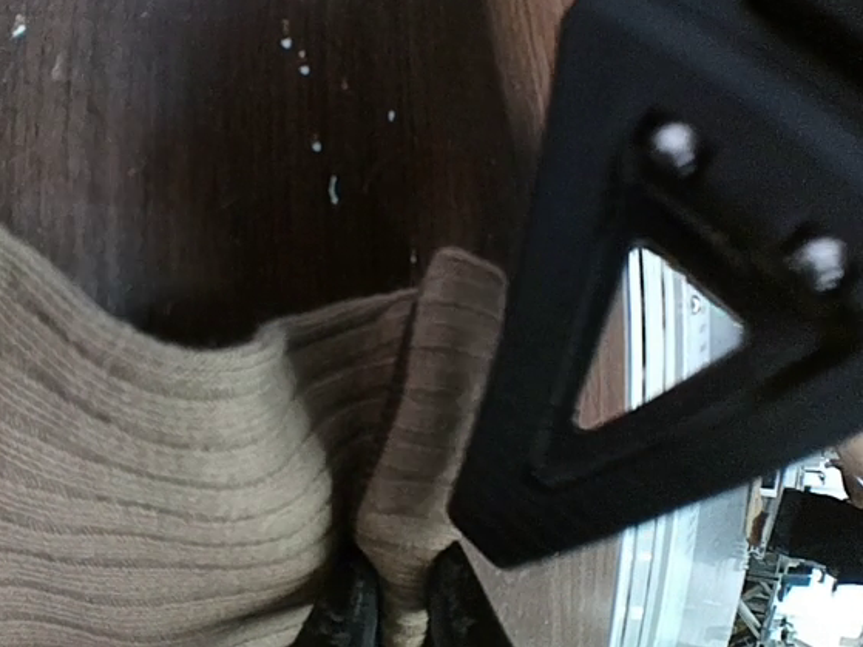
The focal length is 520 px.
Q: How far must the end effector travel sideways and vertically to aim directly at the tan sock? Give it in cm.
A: left 4.3 / up 3.6
